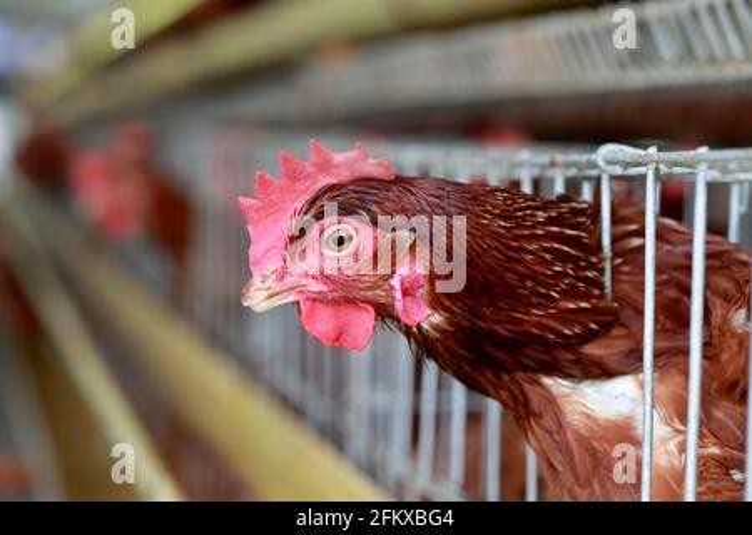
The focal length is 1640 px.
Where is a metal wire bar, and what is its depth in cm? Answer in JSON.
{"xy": [647, 331], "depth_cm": 68.0}
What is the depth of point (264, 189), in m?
0.704
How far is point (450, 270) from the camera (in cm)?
69.7
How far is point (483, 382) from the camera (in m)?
0.741
